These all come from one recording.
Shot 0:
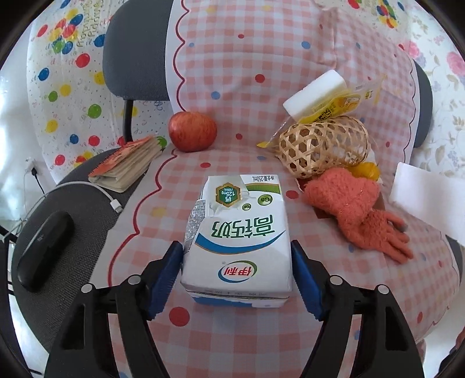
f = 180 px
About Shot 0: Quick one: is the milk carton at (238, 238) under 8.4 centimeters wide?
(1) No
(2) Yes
2

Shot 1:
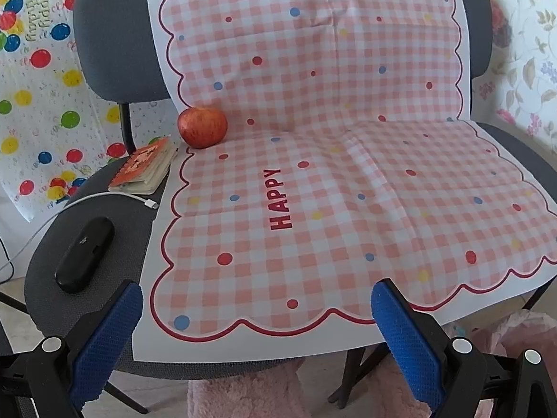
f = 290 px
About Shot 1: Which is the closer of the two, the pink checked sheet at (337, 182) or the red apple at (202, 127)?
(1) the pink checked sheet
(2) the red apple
1

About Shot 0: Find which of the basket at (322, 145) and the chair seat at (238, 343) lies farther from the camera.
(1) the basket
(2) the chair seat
1

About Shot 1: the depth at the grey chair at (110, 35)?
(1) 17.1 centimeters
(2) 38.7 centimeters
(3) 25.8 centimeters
2

